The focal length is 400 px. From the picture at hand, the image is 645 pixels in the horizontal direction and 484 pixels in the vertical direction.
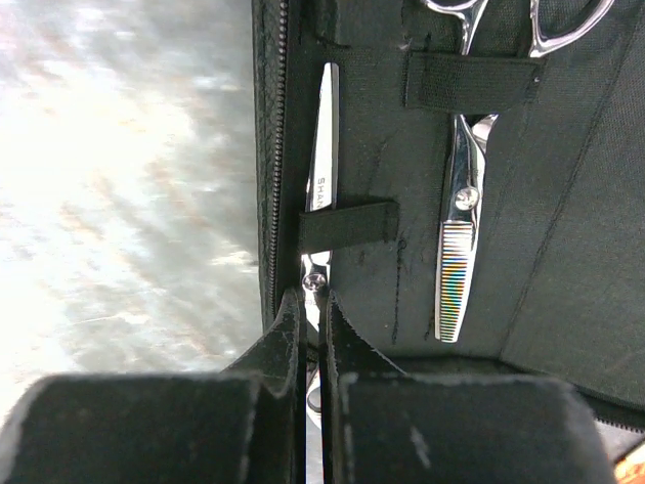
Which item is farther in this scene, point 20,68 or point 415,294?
point 415,294

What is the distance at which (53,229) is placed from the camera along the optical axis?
12.8 centimetres

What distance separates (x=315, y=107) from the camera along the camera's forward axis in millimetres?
115

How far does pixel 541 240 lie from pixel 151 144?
5.51 inches

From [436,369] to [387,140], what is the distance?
111 mm

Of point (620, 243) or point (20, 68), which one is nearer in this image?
point (20, 68)

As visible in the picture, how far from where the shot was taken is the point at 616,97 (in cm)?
12.1

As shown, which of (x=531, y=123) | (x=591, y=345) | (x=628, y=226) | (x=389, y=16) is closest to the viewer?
(x=389, y=16)

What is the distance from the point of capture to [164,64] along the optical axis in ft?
0.351

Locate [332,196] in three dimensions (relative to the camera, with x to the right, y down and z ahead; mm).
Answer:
(3, -14, 128)

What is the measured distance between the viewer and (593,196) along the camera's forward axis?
0.140 meters

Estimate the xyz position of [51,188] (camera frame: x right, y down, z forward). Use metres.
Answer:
(-0.082, -0.016, 0.120)

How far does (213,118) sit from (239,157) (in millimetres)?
14

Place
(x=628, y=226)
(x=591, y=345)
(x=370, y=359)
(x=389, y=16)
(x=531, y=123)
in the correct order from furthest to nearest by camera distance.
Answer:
(x=591, y=345) → (x=628, y=226) → (x=531, y=123) → (x=389, y=16) → (x=370, y=359)

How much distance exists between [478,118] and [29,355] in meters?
0.185

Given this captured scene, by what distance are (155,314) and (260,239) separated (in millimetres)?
53

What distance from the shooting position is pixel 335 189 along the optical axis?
12.7 cm

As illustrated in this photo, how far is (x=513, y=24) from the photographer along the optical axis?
0.355 ft

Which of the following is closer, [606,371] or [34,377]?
[34,377]

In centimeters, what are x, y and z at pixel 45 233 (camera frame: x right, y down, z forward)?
(-9.0, -0.3, 12.8)

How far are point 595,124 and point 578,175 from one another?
17mm

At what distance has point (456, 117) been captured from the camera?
0.119m

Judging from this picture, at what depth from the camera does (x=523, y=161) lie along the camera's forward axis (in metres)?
0.132
